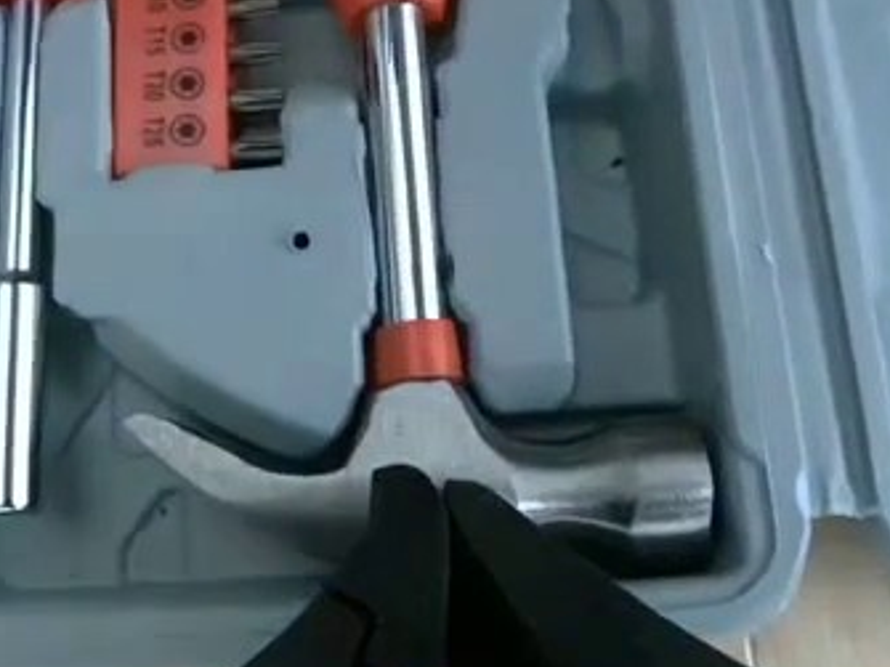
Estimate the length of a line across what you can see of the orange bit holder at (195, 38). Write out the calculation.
True size: about 1.7 cm
Edges: (112, 35), (229, 35)
Size in pixels = 229 - 112 = 117 px
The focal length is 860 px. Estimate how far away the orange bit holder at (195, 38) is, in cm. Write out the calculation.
Depth = focal length * true size / size in pixels = 860 * 1.7 / 117 = 12.5 cm
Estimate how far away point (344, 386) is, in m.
0.107
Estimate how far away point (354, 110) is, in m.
0.115
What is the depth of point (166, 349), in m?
0.109
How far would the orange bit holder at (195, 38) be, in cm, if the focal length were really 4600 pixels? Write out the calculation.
Depth = focal length * true size / size in pixels = 4600 * 1.7 / 117 = 66.8 cm
